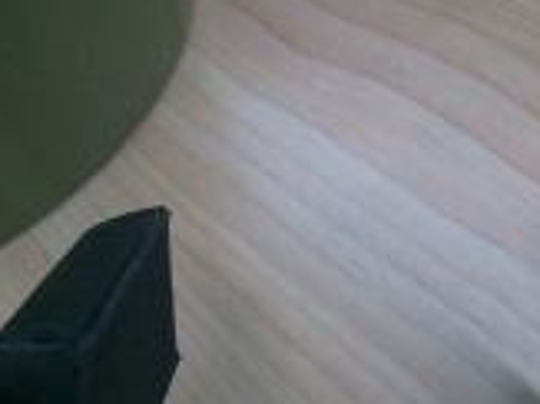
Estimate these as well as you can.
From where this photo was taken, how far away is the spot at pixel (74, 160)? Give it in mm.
Estimated at 144 millimetres.
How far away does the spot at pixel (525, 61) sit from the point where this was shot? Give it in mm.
Its depth is about 155 millimetres.
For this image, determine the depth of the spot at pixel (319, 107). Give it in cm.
That's 15.4 centimetres.
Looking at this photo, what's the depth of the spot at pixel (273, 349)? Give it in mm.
About 124 millimetres.
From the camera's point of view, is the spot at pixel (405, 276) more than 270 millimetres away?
no
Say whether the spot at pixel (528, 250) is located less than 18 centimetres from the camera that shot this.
yes
